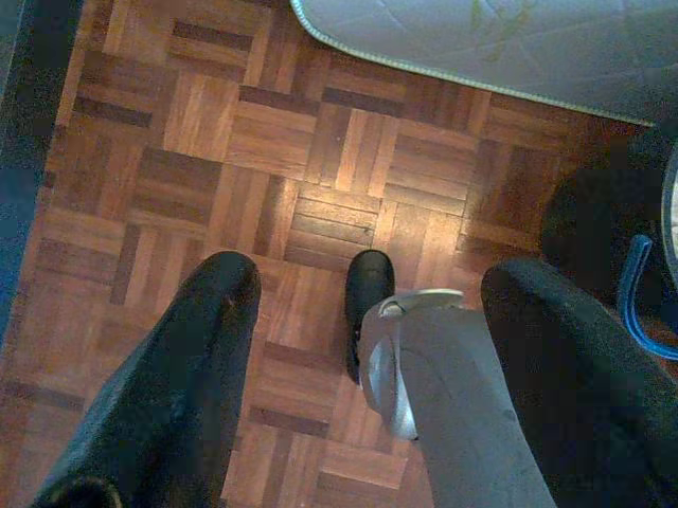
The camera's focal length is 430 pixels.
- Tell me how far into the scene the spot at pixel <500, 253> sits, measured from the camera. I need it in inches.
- Approximately 25.4 inches.
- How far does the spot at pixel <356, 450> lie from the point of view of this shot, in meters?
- Approximately 0.654 meters.
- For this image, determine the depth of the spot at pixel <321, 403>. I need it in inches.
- Approximately 25.8 inches.
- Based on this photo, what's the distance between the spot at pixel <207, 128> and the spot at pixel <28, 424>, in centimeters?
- Approximately 53.5 centimeters.
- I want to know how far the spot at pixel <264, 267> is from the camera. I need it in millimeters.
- Approximately 651 millimeters.
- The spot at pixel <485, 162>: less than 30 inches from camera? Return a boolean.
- True
